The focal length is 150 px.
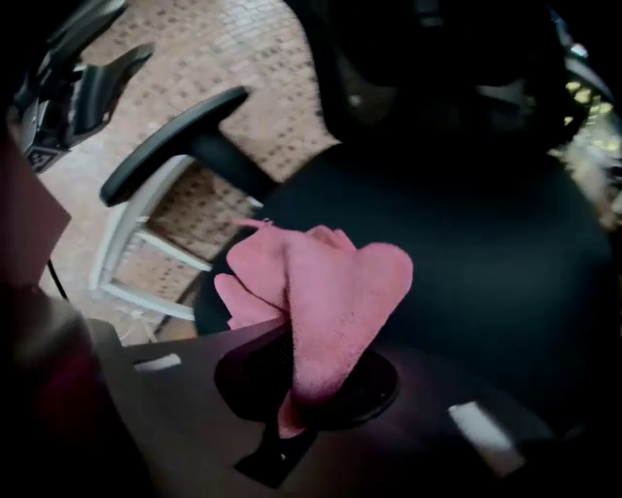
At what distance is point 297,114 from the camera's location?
827 mm

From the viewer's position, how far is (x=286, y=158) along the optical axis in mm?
999

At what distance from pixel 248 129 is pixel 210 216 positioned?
0.652m

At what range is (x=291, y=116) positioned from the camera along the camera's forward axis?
81.5 centimetres

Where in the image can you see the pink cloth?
(326, 293)

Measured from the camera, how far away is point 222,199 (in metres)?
0.923

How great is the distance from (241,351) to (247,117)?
3.642 feet

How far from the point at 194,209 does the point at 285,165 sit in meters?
0.731

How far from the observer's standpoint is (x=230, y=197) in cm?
95.4

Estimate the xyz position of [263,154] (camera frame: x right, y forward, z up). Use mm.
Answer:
(-340, 897, 623)

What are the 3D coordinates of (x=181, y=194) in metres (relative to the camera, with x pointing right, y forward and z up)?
(-0.855, 0.737, 0.325)

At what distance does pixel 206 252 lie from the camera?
42.45 inches

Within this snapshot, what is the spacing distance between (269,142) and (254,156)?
0.142 metres

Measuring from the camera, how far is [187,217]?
0.840m

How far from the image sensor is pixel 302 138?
96.3cm
